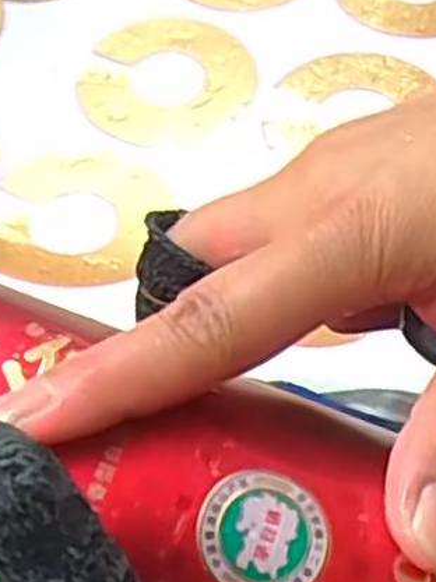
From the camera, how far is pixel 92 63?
438mm

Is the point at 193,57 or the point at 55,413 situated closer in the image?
the point at 55,413

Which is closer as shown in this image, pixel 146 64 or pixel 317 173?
pixel 317 173

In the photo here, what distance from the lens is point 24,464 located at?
135 mm

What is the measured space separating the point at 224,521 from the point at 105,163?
0.244 metres

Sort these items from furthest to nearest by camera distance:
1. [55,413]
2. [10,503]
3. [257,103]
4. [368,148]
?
[257,103] → [368,148] → [55,413] → [10,503]

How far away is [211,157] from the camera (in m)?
0.401

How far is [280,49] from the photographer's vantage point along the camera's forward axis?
437 millimetres

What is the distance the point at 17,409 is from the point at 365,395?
15.7 cm

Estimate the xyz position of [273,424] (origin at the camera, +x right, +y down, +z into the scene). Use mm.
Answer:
(12, 30, 206)

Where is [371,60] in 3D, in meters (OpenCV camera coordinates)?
(0.072, -0.109, 0.427)

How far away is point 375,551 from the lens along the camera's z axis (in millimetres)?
184

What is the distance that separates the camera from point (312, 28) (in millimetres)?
442

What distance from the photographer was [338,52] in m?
0.433

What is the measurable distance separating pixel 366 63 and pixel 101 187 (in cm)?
14.0

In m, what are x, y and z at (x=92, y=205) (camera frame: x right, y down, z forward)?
(-0.053, -0.036, 0.382)

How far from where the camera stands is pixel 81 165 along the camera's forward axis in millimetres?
398

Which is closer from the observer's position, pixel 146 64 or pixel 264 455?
pixel 264 455

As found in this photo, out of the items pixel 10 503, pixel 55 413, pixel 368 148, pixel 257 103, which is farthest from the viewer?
pixel 257 103

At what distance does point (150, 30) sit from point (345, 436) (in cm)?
29.2

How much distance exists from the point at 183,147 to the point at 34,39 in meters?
0.106

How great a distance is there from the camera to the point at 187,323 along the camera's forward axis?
18.8 centimetres

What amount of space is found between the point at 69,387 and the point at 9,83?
11.29 inches
